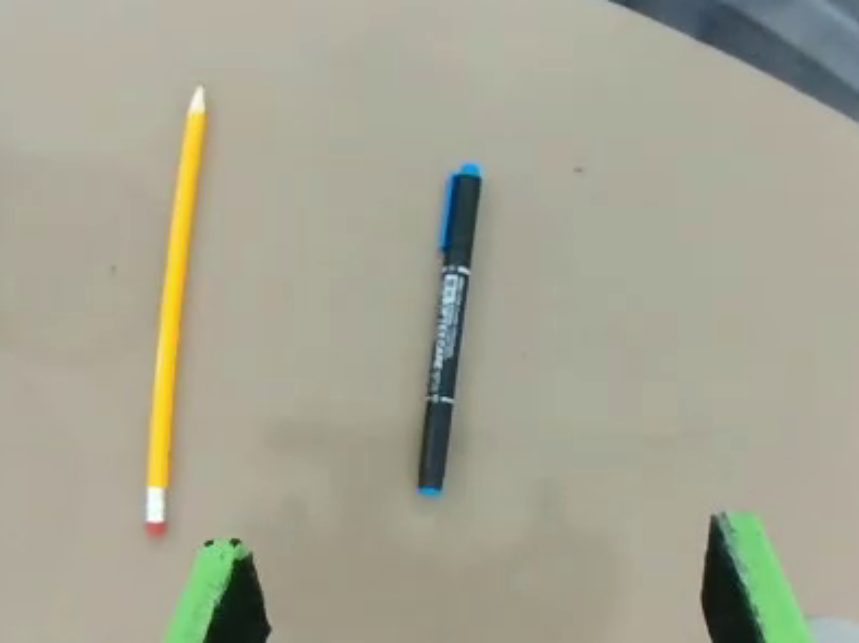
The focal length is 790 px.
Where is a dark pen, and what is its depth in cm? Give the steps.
Location: (461, 195)
Opposite edges: (425, 493), (466, 165)
Size in pixels = sqrt((466 - 425)**2 + (493 - 165)**2) = 331 px
Actual size ~ 13.0 cm
Distance = focal length * actual size / size in pixels = 790 * 13.0 / 331 = 31.0 cm
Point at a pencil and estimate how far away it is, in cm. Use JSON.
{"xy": [179, 232], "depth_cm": 29.0}
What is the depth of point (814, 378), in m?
0.335
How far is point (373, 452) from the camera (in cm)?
29.4
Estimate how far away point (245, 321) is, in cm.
29.3
